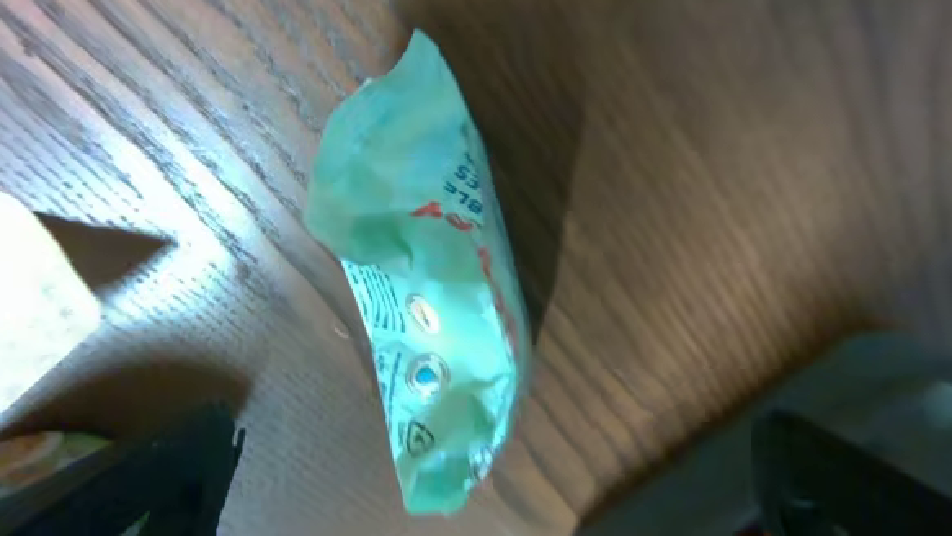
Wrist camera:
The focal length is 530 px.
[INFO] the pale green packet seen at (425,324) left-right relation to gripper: Left
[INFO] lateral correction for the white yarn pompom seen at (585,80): Not in frame
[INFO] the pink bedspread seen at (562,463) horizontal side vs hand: No pink bedspread in view
